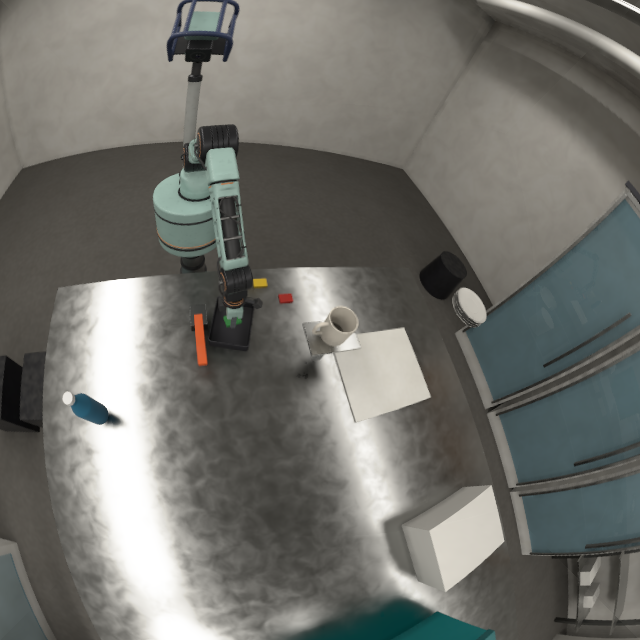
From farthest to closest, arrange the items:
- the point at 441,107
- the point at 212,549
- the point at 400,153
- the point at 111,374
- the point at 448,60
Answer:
1. the point at 400,153
2. the point at 441,107
3. the point at 448,60
4. the point at 111,374
5. the point at 212,549

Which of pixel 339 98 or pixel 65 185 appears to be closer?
pixel 65 185

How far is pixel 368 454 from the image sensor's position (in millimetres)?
873

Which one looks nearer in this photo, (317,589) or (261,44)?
(317,589)

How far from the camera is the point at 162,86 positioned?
2.075 meters

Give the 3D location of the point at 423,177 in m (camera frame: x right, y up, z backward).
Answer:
(1.736, 2.390, -3.977)

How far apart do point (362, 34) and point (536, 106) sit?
2324mm

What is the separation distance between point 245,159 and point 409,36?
286.9 centimetres

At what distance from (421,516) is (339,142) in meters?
4.496

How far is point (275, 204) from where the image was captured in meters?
2.717

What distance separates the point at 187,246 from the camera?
109.4cm

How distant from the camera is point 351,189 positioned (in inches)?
131.92

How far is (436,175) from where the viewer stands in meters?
3.715

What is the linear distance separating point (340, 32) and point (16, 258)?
4321 mm

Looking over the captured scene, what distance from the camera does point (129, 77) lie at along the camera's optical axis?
5.780 ft

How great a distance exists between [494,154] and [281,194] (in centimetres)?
287.1

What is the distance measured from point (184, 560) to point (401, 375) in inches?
40.35

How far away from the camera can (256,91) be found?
2.591 metres

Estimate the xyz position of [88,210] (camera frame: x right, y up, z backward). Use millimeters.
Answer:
(-2339, 1107, -1934)

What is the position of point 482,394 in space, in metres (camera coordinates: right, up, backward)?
(1.601, -0.734, -2.324)

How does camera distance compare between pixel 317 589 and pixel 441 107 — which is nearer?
pixel 317 589

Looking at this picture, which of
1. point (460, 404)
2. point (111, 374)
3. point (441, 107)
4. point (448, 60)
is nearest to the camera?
point (111, 374)

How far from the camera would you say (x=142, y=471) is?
616mm
